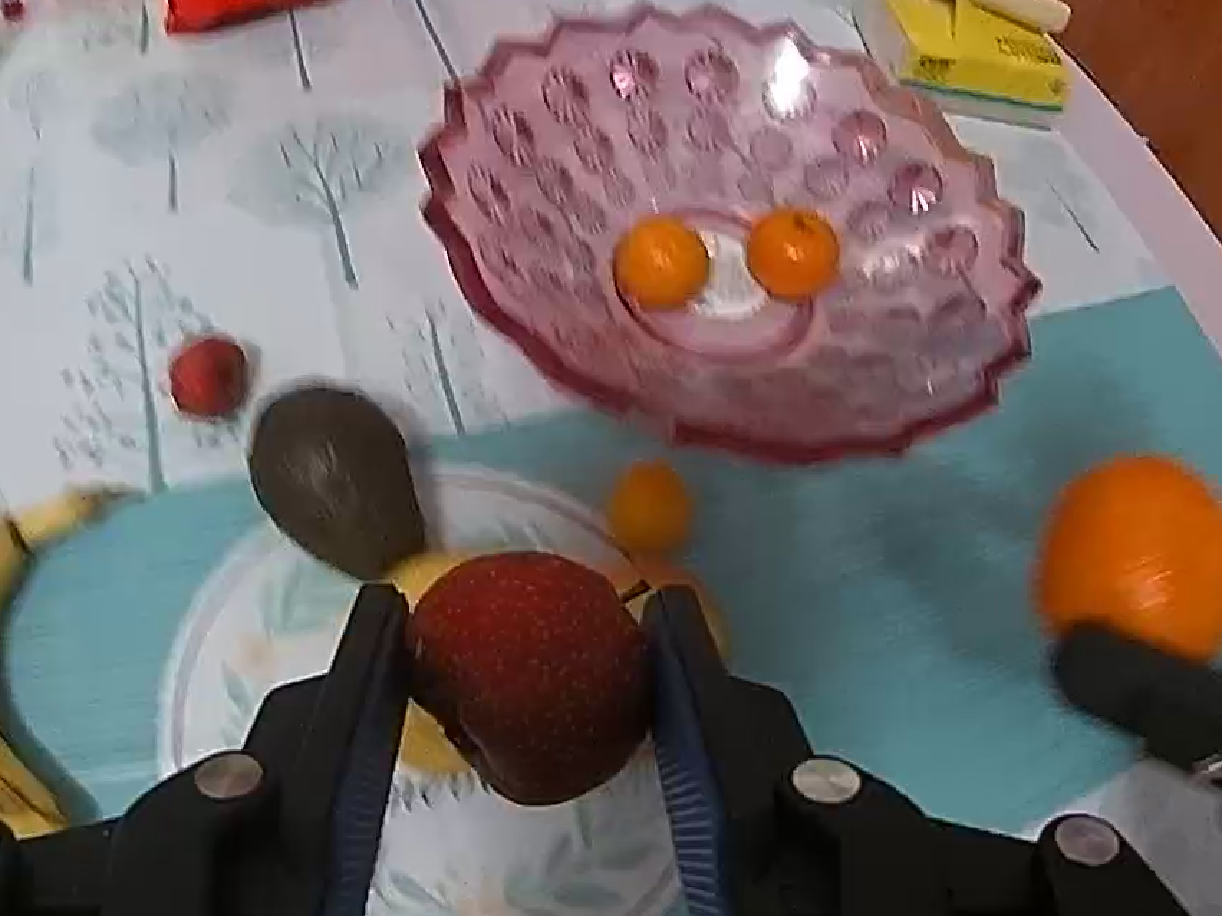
Which side of the avocado do I nudge, left or right, so it ends up farther from the middle of the image? Answer: Right.
Would the lens need a shorter focus distance for the large red strawberry at pixel (533,675) than for the yellow pack? Answer: Yes.
Suppose someone mistakenly exchanged the positions of the avocado and the yellow pack. Would the avocado end up on the right or left of the yellow pack from this camera's view? Answer: Right.
Which direction, as seen by the camera, would carry the yellow pack toward the large red strawberry at pixel (533,675) rather than away from it: right or left? Answer: Left.
If a torch held at the camera lights two identical objects, which ends up lit more weakly, the avocado or the yellow pack? Answer: The yellow pack.
Sweeping across the image from its left edge, which of the large red strawberry at pixel (533,675) or the small red fruit at pixel (206,376) would the gripper draw level with first? Answer: The small red fruit.
